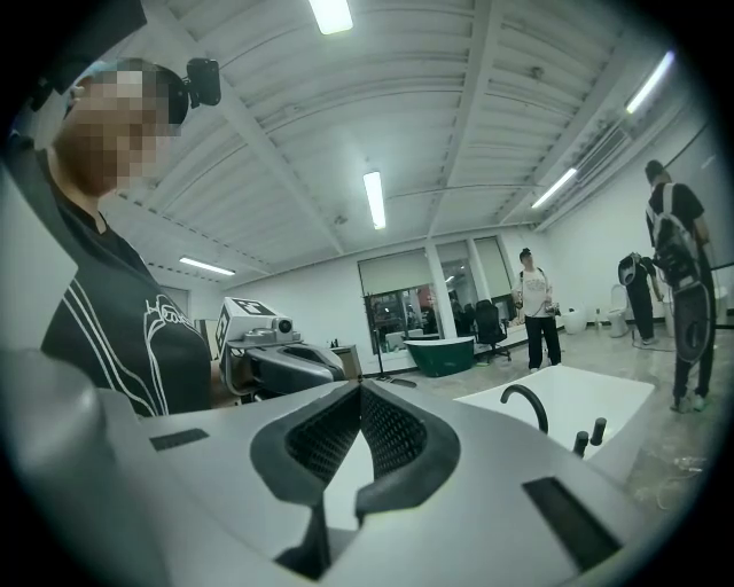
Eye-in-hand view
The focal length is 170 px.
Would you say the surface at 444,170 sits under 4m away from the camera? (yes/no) yes
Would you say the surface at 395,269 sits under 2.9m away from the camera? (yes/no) no
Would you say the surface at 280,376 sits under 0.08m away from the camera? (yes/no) no
